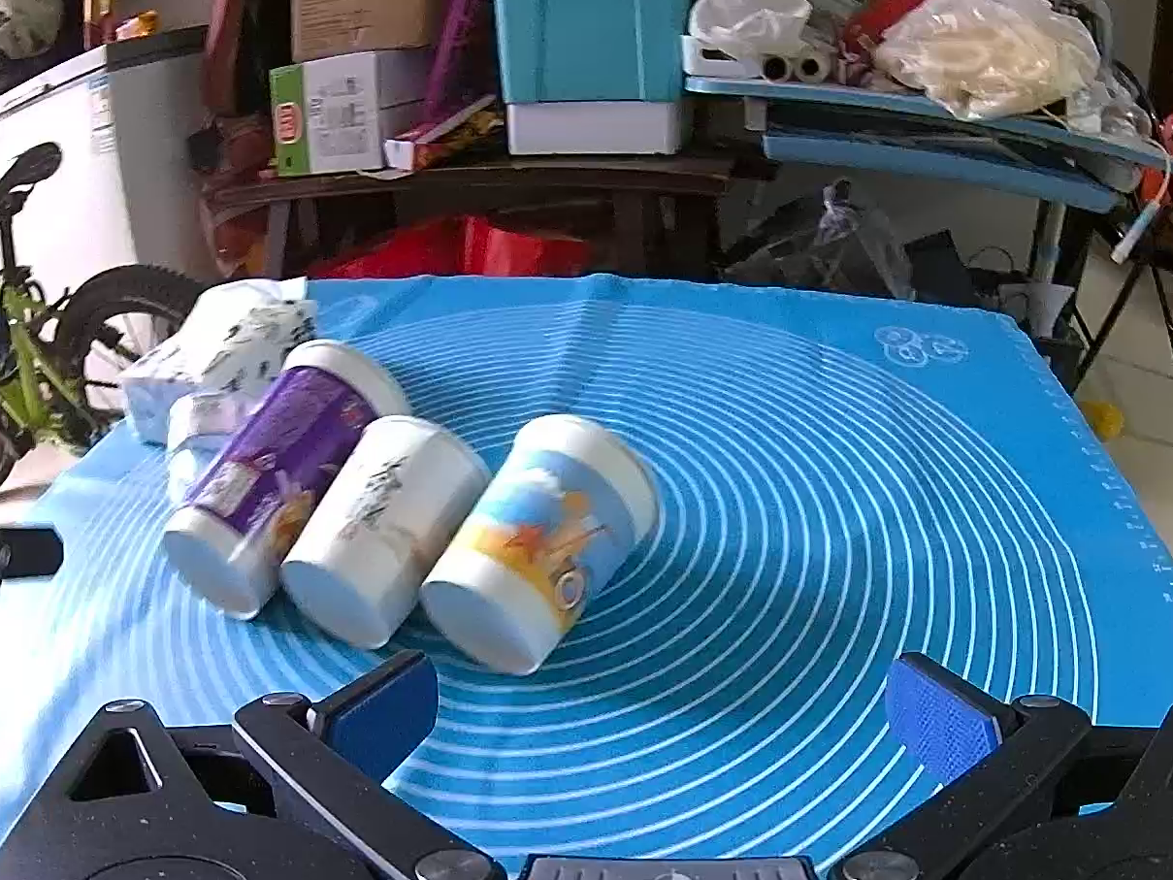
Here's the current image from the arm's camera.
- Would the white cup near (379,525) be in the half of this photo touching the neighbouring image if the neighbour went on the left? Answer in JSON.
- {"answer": "yes"}
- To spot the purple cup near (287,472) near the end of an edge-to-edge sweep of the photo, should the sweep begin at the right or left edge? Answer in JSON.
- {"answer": "right"}
